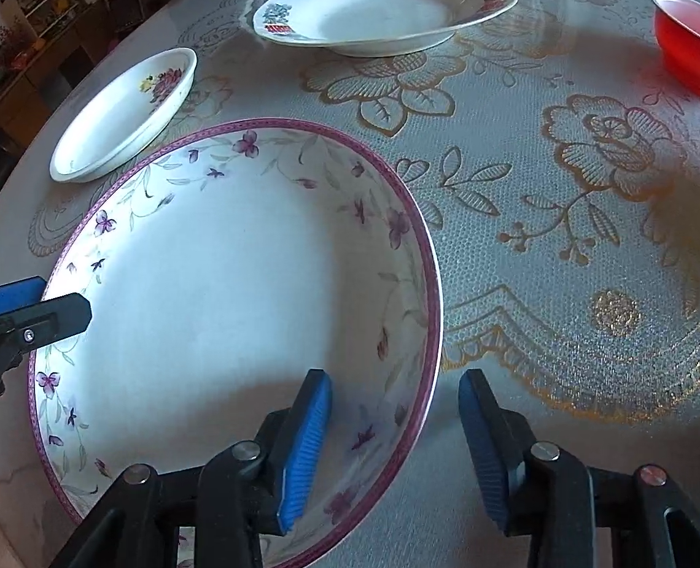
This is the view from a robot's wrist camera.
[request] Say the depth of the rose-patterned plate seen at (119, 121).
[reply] The rose-patterned plate seen at (119, 121) sits about 26.9cm away.
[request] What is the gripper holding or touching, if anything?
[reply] The gripper's open jaws are around the rim of a large floral plate, but they don't appear to be clamped on it.
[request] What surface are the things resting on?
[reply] A table with a silvery, gold-flowered tablecloth
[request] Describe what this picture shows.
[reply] Black gripper jaws with blue pads are open near a large white plate with a purple rim and flowers, with other white dishes and part of a red item on a patterned tablecloth.
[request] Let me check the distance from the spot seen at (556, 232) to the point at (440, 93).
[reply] I get 11.0cm.
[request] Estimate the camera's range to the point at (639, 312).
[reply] That's 11.8cm.
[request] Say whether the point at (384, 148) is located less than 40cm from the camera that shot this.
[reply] yes
